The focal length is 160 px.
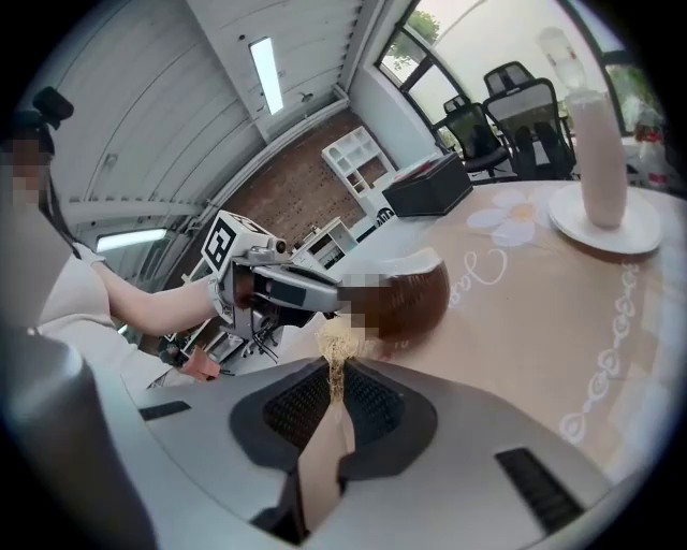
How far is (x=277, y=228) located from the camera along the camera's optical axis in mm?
3049

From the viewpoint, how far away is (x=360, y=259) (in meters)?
0.429

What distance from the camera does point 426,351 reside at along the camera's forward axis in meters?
0.138

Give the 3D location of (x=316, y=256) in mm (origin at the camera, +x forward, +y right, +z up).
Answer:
(3199, -465, 442)

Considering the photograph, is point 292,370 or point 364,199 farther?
point 364,199

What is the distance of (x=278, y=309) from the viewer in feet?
0.665

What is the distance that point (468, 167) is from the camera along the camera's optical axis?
1248 millimetres

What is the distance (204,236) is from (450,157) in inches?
158.92

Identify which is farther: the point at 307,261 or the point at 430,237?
the point at 307,261

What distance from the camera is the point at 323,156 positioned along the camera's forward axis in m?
2.632

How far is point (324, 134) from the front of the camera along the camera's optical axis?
101.14 inches

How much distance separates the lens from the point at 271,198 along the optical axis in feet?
9.295

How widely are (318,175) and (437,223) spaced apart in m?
3.234

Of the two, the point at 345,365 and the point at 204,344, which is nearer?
the point at 345,365

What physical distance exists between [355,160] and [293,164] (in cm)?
119.9

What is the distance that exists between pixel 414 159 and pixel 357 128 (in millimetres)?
1269

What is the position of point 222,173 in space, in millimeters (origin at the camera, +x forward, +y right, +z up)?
(2243, -2102, 1893)

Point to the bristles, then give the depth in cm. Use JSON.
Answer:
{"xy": [338, 347], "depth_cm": 10.6}
